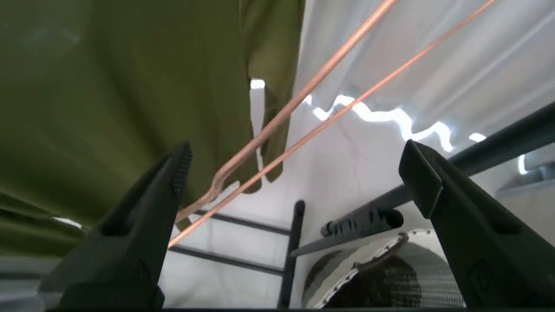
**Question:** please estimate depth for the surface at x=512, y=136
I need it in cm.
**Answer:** Approx. 18.7 centimeters.

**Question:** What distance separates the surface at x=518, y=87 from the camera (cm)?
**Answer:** Approx. 97.0 centimeters.

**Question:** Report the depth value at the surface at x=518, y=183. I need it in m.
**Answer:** Approx. 1.238 meters.

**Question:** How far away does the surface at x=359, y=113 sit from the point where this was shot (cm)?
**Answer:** Approx. 131.6 centimeters.

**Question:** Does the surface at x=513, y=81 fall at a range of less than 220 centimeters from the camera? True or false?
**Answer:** True.

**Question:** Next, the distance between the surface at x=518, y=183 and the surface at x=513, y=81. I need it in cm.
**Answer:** Approx. 54.2 centimeters.

